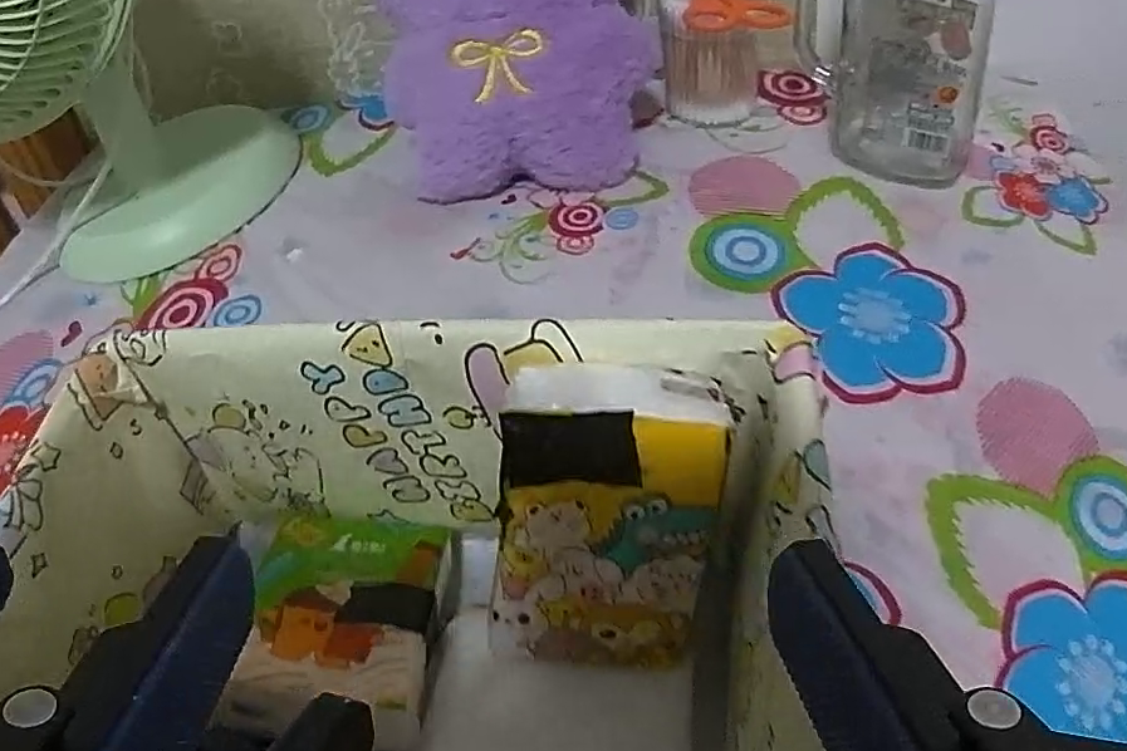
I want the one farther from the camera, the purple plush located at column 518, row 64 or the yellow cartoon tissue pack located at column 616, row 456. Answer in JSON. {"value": "purple plush"}
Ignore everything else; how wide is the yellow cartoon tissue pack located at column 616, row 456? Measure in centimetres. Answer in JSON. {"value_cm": 4.9}
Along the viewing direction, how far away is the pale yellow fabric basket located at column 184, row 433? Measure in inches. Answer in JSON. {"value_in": 8.9}
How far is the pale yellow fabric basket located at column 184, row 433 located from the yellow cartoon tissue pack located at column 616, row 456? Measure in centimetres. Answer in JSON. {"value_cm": 14.1}
